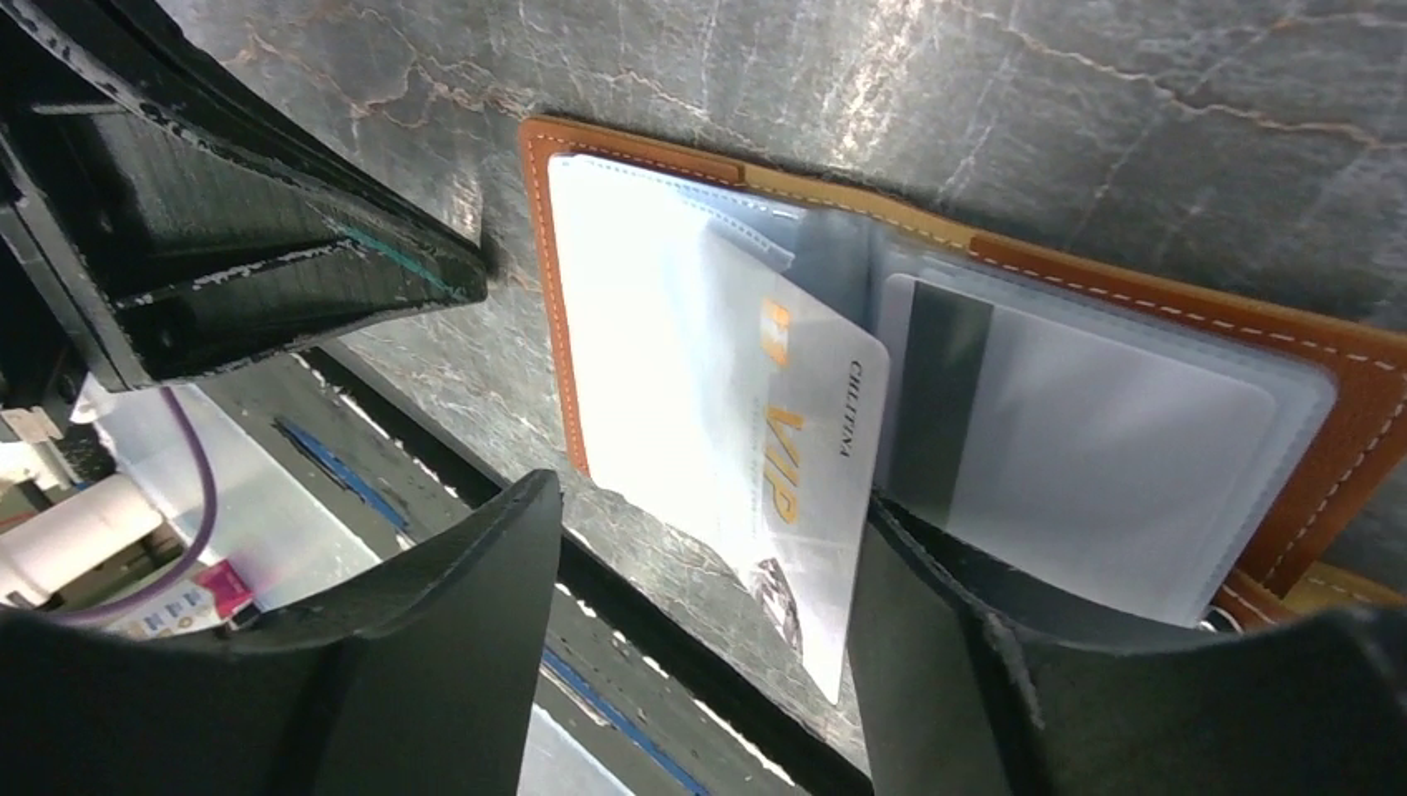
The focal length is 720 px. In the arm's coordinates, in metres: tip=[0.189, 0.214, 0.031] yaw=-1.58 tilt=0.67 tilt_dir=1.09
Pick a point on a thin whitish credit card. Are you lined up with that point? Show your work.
Thin whitish credit card: pixel (730, 377)
Where the gripper would land if lowered straight down: (717, 461)
Error right in the picture ≈ 0.004 m
Error up in the picture ≈ 0.023 m
Picture right, in the arm's axes = (cos(yaw), sin(yaw)) = (cos(-1.58), sin(-1.58)) = (-0.009, -1.000)
Picture up, in the arm's axes = (-sin(yaw), cos(yaw)) = (1.000, -0.009)
Move = error right × picture right + error up × picture up = 0.004 × (-0.009, -1.000) + 0.023 × (1.000, -0.009) = (0.023, -0.004) m
New position = tip + move = (0.189, 0.214) + (0.023, -0.004) = (0.212, 0.210) m
Length of the move = √(0.023² + (-0.004)²) = 0.023 m
Lined up (within 0.02 m)? 0.023 ≥ 0.02, so no
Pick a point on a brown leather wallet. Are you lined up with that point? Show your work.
Brown leather wallet: pixel (1351, 460)
Where the gripper would land if lowered straight down: (717, 461)
Error right in the picture ≈ 0.096 m
Error up in the picture ≈ 0.037 m
Picture right, in the arm's axes = (cos(yaw), sin(yaw)) = (cos(-1.58), sin(-1.58)) = (-0.009, -1.000)
Picture up, in the arm's axes = (-sin(yaw), cos(yaw)) = (1.000, -0.009)
Move = error right × picture right + error up × picture up = 0.096 × (-0.009, -1.000) + 0.037 × (1.000, -0.009) = (0.036, -0.096) m
New position = tip + move = (0.189, 0.214) + (0.036, -0.096) = (0.225, 0.118) m
Length of the move = √(0.036² + (-0.096)²) = 0.103 m
Lined up (within 0.02 m)? 0.103 ≥ 0.02, so no
